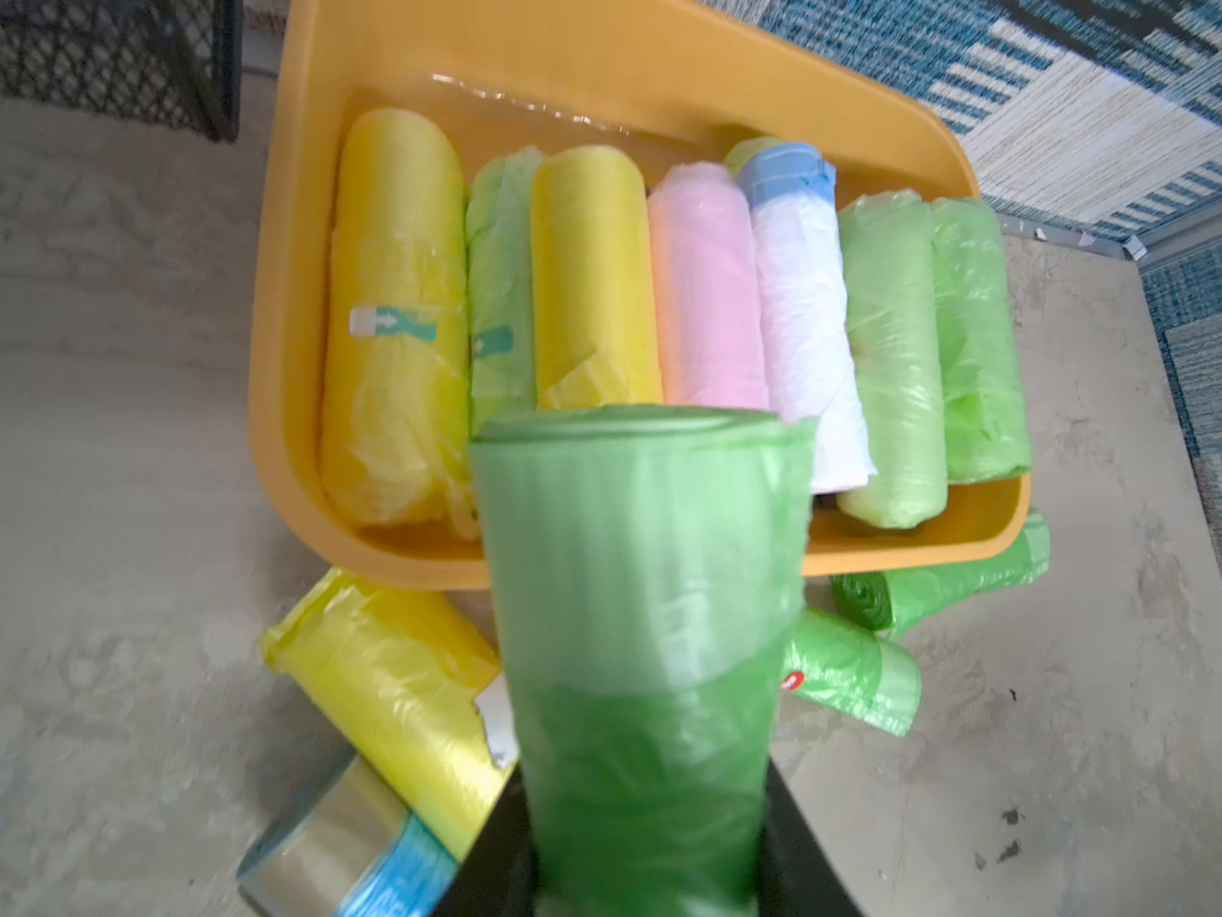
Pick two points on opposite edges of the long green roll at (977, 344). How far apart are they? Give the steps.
True span ≈ 13.4 cm
Edge pixels: (963, 198), (991, 480)
Span in the image = √((991 - 963)² + (480 - 198)²) = 283 px
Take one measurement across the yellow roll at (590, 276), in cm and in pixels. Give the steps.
True span ≈ 4.1 cm
Edge pixels: (534, 280), (651, 272)
Span in the image = √((651 - 534)² + (280 - 272)²) = 117 px
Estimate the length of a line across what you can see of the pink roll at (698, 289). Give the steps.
True span ≈ 4.0 cm
Edge pixels: (656, 293), (757, 284)
Span in the image = √((757 - 656)² + (293 - 284)²) = 101 px
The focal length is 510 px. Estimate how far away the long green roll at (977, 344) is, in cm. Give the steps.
Distance from the camera = focal length × true span / span in the image = 510 × 13.4 / 283 = 24.1 cm
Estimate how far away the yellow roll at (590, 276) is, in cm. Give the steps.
Distance from the camera = focal length × true span / span in the image = 510 × 4.1 / 117 = 17.9 cm
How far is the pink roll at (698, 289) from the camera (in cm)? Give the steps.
Distance from the camera = focal length × true span / span in the image = 510 × 4.0 / 101 = 20.2 cm
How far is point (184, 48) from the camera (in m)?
0.121
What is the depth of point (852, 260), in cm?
24.0
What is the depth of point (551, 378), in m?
0.169
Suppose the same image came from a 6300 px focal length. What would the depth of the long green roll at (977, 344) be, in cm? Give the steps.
Distance from the camera = focal length × true span / span in the image = 6300 × 13.4 / 283 = 298.3 cm
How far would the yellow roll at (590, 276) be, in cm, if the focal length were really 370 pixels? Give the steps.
Distance from the camera = focal length × true span / span in the image = 370 × 4.1 / 117 = 13.0 cm
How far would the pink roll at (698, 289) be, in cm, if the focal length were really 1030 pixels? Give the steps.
Distance from the camera = focal length × true span / span in the image = 1030 × 4.0 / 101 = 40.8 cm
